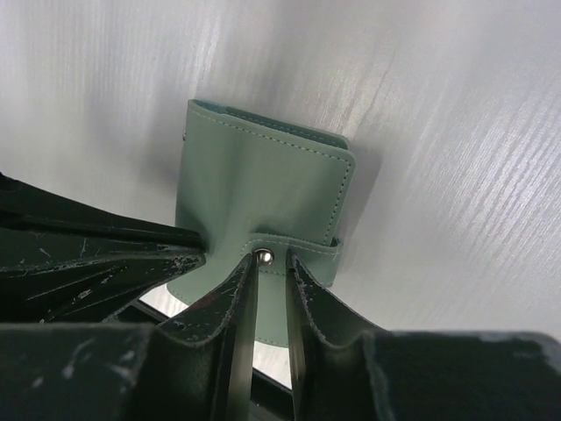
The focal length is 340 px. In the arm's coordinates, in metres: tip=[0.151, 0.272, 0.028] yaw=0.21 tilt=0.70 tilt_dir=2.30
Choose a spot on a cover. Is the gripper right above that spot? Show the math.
Cover: pixel (263, 180)
Where the gripper would land: (274, 257)
Error right in the image ≈ -0.004 m
Error up in the image ≈ 0.035 m
Image right, in the arm's axes = (cos(yaw), sin(yaw)) = (cos(0.21), sin(0.21)) = (0.978, 0.208)
Image up, in the arm's axes = (-sin(yaw), cos(yaw)) = (-0.208, 0.978)
Move = error right * image right + error up * image up = -0.004 * (0.978, 0.208) + 0.035 * (-0.208, 0.978) = (-0.011, 0.033) m
New position = tip + move = (0.151, 0.272) + (-0.011, 0.033) = (0.140, 0.305) m
Distance to move = sqrt((-0.011)^2 + 0.033^2) = 0.035 m
Lined up (within 0.02 m)? 0.035 >= 0.02, so no
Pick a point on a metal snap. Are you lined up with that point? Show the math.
Metal snap: pixel (262, 255)
Where the gripper would land: (274, 257)
Error right in the image ≈ -0.005 m
Error up in the image ≈ 0.000 m
Image right, in the arm's axes = (cos(yaw), sin(yaw)) = (cos(0.21), sin(0.21)) = (0.978, 0.208)
Image up, in the arm's axes = (-sin(yaw), cos(yaw)) = (-0.208, 0.978)
Move = error right * image right + error up * image up = -0.005 * (0.978, 0.208) + 0.000 * (-0.208, 0.978) = (-0.005, -0.001) m
New position = tip + move = (0.151, 0.272) + (-0.005, -0.001) = (0.146, 0.271) m
Distance to move = sqrt((-0.005)^2 + (-0.001)^2) = 0.005 m
Lined up (within 0.02 m)? 0.005 < 0.02, so yes
